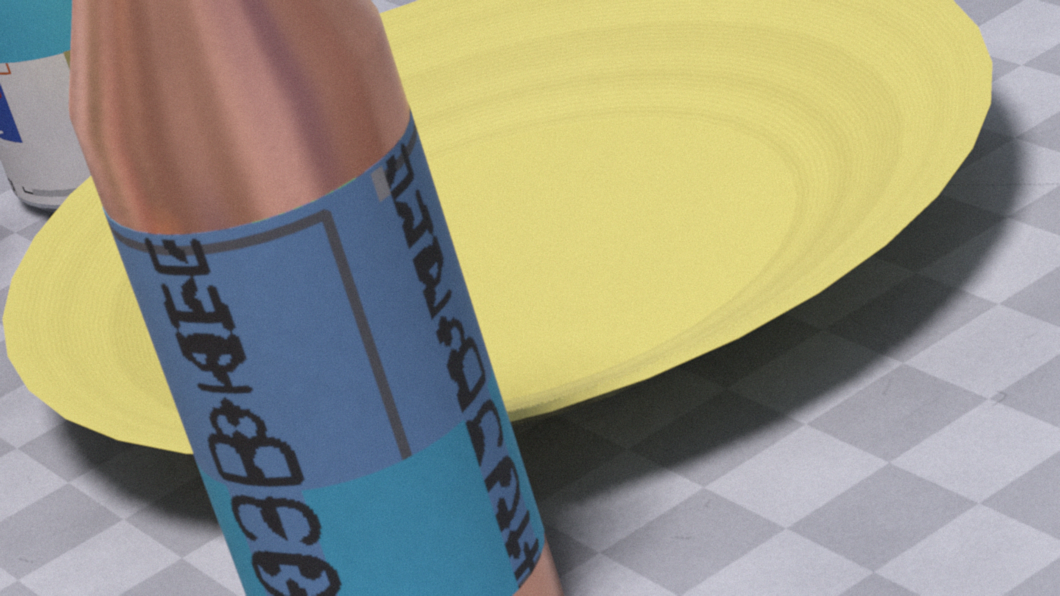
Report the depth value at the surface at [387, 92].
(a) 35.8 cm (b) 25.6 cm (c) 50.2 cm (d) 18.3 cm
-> c
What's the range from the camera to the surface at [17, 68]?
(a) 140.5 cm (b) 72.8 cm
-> b
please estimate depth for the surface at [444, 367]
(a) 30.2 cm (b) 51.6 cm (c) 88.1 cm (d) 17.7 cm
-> b
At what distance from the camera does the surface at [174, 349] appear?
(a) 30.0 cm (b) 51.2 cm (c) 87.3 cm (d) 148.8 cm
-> b
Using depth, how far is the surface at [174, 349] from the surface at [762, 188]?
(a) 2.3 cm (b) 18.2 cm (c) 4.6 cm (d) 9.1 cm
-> b
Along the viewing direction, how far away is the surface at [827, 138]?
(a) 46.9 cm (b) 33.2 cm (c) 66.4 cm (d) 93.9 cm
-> c
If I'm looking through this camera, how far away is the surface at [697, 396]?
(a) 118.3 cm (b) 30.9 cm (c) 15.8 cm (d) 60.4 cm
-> d
